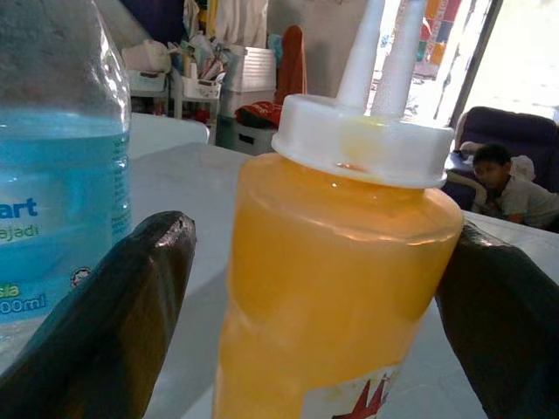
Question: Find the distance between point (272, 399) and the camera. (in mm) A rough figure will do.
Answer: 87 millimeters

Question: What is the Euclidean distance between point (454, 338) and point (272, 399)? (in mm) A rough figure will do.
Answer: 46 millimeters

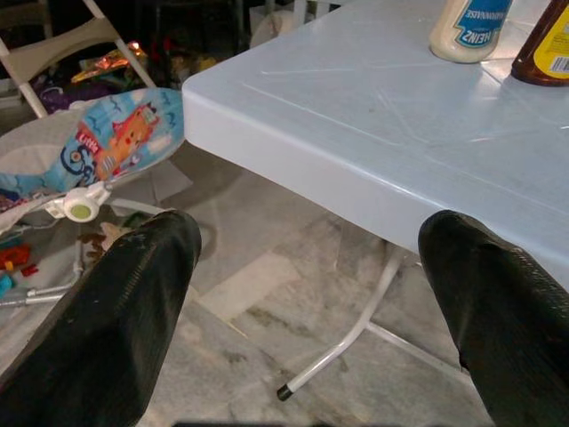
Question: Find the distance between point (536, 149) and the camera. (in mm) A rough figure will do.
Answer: 240 millimeters

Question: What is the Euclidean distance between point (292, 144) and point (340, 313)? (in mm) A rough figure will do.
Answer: 754 millimeters

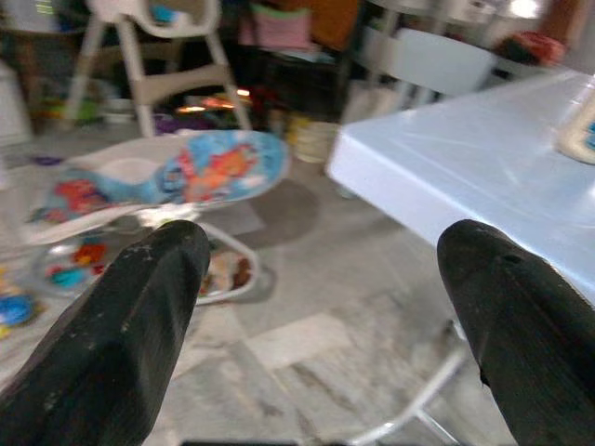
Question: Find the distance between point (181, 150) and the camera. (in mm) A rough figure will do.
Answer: 1066 millimeters

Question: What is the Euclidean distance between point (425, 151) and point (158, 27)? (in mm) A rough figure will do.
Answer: 1177 millimeters

